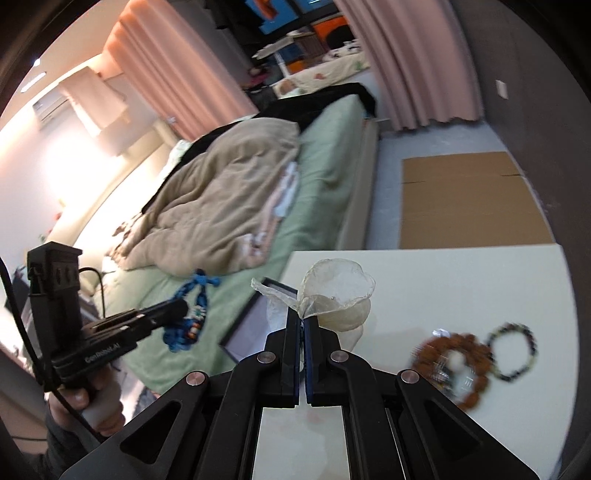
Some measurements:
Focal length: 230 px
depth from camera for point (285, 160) 0.619 m
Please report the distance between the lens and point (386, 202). 1.013 m
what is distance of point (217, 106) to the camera 1.626 m
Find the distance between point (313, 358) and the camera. 0.079 m
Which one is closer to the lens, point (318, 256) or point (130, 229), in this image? point (318, 256)
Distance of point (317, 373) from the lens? 0.073 m
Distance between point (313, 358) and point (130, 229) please 1.504 m
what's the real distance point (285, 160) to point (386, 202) 0.606 m
